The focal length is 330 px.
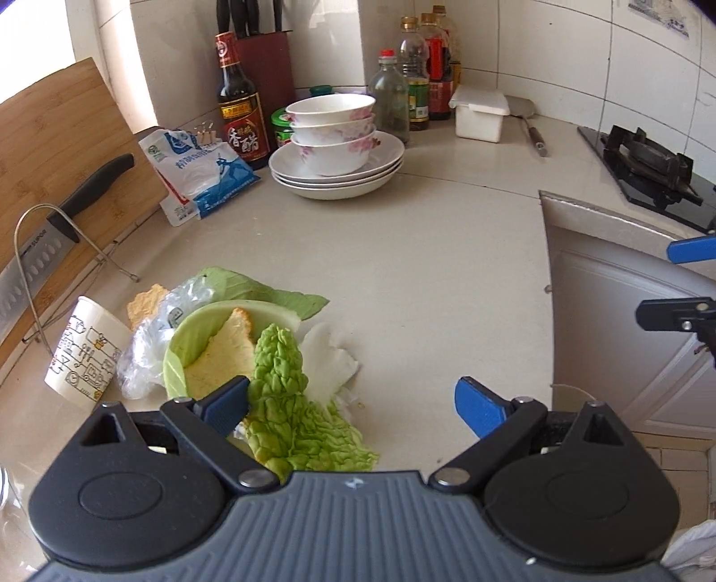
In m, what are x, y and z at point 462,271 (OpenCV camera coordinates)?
(0.101, -0.029, 0.304)

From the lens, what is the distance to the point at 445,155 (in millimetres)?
501

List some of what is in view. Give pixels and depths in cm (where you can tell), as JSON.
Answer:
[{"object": "stove", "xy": [648, 165]}, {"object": "crinkled green cabbage leaf", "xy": [286, 390], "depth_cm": 13.5}, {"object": "white box", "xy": [480, 112], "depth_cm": 50.3}, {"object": "knife", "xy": [49, 241]}, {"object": "salt bag", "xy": [201, 175], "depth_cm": 40.1}, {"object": "printed paper cup", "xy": [83, 353], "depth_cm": 19.9}]

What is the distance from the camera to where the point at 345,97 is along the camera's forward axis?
39.0 centimetres

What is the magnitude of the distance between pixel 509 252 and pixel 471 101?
37.2cm

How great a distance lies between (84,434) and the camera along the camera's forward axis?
0.065 meters

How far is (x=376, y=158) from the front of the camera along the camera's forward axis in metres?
0.431

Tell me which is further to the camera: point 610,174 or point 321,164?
point 610,174

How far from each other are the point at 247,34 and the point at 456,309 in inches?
23.58

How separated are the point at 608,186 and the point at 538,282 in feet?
1.174

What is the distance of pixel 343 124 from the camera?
1.121 ft

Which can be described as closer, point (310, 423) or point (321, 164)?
point (310, 423)

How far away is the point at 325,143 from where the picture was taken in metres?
0.359

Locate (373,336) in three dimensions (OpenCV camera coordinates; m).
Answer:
(0.015, 0.027, 0.259)

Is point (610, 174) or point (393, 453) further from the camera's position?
point (610, 174)

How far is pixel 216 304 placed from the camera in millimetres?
223

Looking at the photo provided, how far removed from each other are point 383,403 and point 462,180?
1.143ft

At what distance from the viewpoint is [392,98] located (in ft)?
1.530
